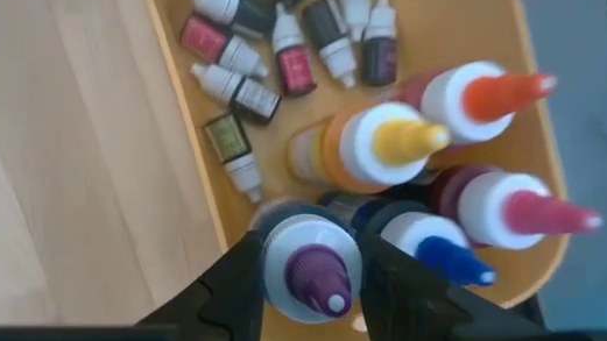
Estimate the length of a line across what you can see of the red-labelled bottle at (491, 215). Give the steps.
Real size ≈ 2.8 cm
Opposite edges: (484, 245), (502, 170)
Size in pixels = sqrt((502 - 484)^2 + (245 - 170)^2) = 77 px
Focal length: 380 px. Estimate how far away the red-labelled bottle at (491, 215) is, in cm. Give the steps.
Depth = focal length * real size / size in pixels = 380 * 2.8 / 77 = 13.8 cm
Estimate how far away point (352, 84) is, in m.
0.213
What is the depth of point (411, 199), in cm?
16.4
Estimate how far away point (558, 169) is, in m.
0.151
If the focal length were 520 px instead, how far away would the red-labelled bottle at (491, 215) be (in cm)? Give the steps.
Depth = focal length * real size / size in pixels = 520 * 2.8 / 77 = 18.9 cm
